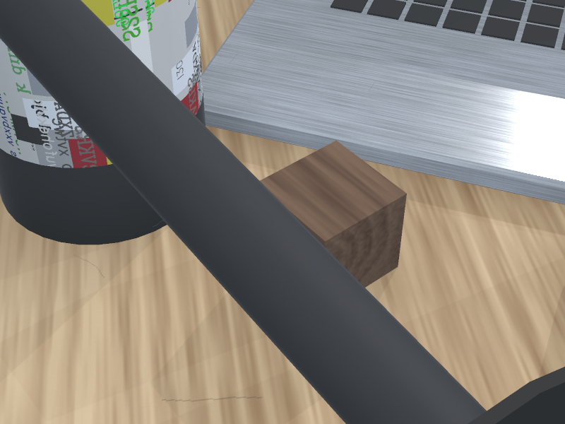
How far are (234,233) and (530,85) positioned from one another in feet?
0.867

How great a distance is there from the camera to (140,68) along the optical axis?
0.731 feet

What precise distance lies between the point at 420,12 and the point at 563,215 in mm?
140

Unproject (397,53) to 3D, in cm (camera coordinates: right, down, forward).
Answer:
(5.4, -7.5, 44.2)

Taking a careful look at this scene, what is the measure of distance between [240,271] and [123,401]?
0.451 feet

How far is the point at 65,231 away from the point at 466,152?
0.166 metres

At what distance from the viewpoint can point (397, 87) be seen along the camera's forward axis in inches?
16.63

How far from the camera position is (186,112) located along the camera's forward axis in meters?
0.216

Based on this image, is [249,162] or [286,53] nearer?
[249,162]

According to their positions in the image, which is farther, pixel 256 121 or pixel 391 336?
pixel 256 121

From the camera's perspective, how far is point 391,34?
45.3cm

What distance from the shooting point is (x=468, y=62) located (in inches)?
17.18

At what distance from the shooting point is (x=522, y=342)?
0.332m

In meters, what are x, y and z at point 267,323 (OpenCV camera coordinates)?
(-0.003, 0.023, 0.193)

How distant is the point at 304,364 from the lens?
188mm

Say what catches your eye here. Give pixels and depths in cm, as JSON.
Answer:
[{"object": "cube", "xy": [345, 208], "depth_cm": 32.7}]

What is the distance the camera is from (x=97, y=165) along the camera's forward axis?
0.340 metres

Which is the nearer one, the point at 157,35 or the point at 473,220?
the point at 157,35
